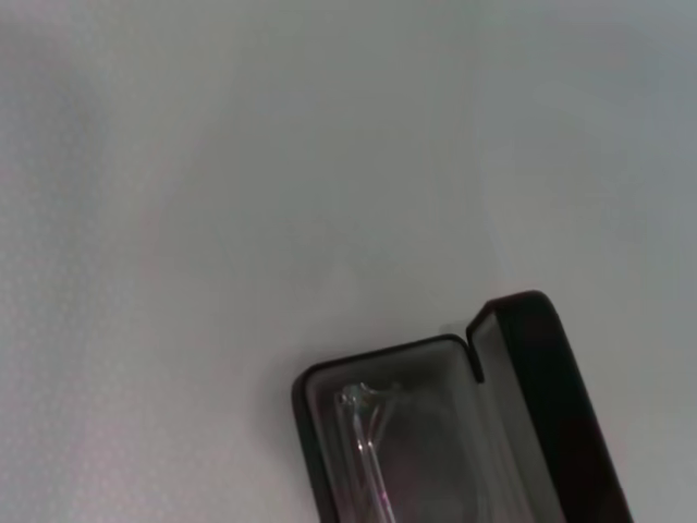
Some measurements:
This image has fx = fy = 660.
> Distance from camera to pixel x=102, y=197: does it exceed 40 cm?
no
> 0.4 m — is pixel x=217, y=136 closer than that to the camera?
yes
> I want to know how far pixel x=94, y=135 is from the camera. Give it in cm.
23.0 cm
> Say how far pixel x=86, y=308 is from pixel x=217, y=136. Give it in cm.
8.0 cm
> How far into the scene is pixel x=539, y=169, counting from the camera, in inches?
12.2 in
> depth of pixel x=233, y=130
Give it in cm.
25.3 cm
